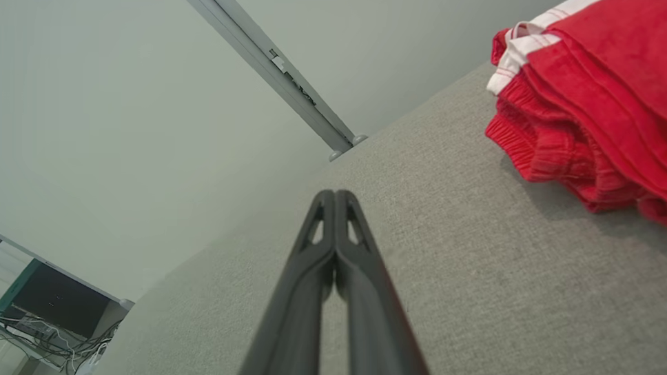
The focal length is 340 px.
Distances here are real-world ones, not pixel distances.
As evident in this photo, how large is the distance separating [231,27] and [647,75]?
644mm

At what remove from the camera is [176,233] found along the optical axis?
996mm

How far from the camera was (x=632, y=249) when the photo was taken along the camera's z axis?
16.5cm

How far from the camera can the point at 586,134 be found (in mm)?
153

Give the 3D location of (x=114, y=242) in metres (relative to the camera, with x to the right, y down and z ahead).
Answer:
(-0.672, 0.168, 1.039)

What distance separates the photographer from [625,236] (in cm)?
17.0

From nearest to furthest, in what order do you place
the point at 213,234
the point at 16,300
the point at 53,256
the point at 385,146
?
the point at 385,146 < the point at 213,234 < the point at 53,256 < the point at 16,300

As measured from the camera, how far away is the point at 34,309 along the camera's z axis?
1727 millimetres

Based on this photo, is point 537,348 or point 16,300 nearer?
point 537,348

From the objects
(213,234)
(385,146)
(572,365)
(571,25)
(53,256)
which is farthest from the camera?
(53,256)

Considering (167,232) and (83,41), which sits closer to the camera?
(83,41)

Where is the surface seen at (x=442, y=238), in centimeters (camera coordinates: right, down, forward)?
(8.0, 3.7, 24.6)

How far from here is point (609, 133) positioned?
14.4 centimetres

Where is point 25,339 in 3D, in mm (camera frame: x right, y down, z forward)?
(-1553, 768, 1668)

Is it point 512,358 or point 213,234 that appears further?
point 213,234

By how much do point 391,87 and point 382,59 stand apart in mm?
60

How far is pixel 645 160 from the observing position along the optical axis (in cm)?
13.8

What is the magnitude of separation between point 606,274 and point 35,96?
3.306 feet

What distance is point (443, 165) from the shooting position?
30.0cm

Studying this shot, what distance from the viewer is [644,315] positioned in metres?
0.147

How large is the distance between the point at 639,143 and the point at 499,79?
0.295 feet

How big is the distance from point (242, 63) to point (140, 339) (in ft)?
1.695

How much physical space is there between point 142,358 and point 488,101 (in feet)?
1.771
